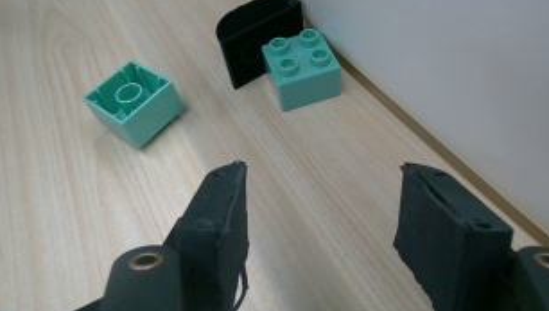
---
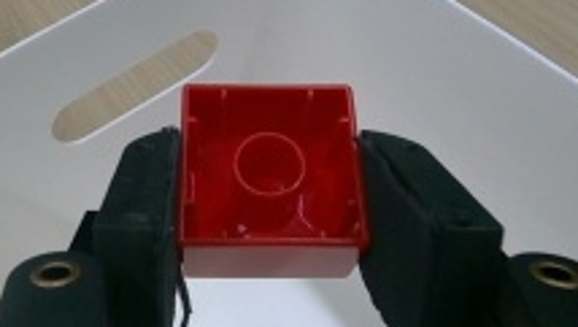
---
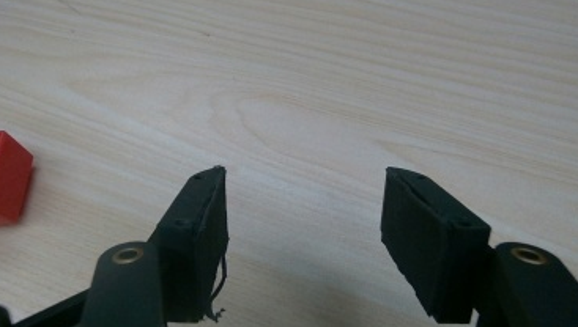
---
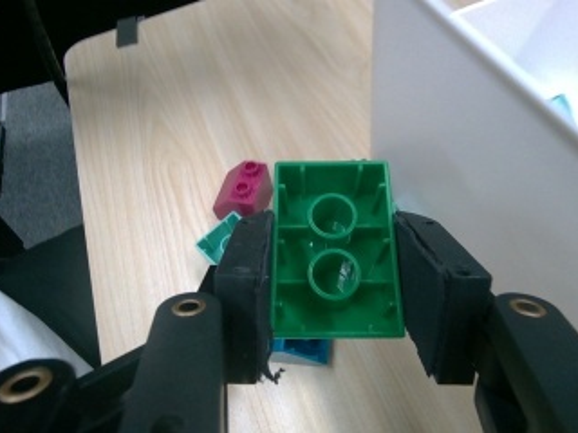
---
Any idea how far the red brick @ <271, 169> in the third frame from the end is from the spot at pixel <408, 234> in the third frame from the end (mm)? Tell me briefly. That's roughly 36 mm.
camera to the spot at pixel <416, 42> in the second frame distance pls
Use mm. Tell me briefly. 229 mm, roughly.
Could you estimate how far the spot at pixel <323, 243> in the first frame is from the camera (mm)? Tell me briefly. The depth is 153 mm.
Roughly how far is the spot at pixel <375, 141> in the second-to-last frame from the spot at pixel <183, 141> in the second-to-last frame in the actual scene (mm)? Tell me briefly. Roughly 88 mm in a straight line.
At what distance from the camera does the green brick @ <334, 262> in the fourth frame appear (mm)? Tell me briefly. I'd say 100 mm.
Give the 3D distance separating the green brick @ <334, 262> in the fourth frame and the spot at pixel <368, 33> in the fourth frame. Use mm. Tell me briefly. I get 314 mm.
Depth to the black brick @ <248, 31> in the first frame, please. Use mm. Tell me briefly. Maybe 192 mm.
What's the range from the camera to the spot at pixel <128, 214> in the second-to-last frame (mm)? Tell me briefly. 136 mm from the camera.
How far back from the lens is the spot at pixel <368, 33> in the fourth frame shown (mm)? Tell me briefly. Depth: 351 mm.
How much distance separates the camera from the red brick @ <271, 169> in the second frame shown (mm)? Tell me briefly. I'd estimate 111 mm.
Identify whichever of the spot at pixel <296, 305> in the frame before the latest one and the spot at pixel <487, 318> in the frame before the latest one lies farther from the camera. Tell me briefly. I think the spot at pixel <296, 305> in the frame before the latest one.
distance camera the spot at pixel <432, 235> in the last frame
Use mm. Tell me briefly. I'd say 86 mm.
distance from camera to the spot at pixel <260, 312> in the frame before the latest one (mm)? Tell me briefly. It's 119 mm away.
